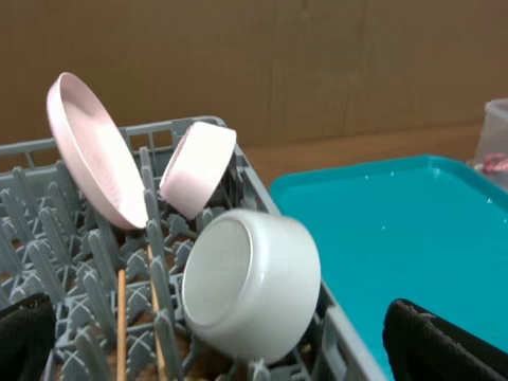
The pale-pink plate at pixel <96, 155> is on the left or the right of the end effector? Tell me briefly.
My answer: left.
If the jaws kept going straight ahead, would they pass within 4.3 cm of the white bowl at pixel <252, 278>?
no
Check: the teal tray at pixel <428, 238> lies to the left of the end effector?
no
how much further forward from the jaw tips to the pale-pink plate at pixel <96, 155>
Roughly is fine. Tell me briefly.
About 31 cm, forward only.
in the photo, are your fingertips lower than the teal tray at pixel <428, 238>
Yes.
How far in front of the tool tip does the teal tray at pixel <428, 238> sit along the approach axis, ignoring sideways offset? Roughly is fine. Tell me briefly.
Estimated 26 cm.
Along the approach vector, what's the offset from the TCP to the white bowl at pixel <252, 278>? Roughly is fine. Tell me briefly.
About 10 cm along the axis.
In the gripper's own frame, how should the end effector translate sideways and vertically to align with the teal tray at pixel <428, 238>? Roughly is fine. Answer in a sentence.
Shift 24 cm right and 15 cm down.
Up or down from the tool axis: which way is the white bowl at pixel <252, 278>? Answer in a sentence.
Go down.
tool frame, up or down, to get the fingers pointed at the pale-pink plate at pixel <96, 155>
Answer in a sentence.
The gripper should go down.
